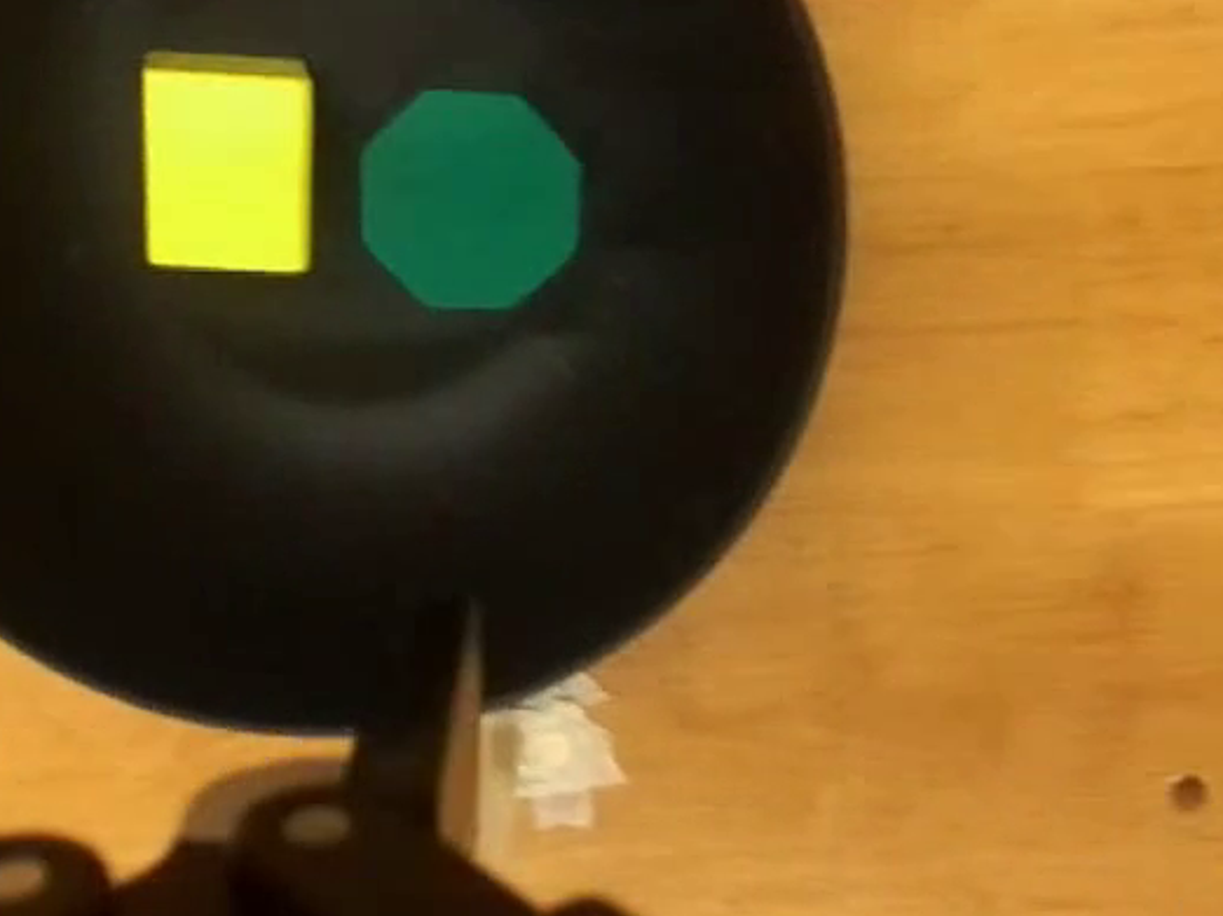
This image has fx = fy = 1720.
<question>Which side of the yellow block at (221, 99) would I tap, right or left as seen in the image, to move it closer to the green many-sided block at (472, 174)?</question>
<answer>left</answer>
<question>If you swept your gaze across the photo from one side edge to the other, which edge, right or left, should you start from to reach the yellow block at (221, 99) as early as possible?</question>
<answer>left</answer>
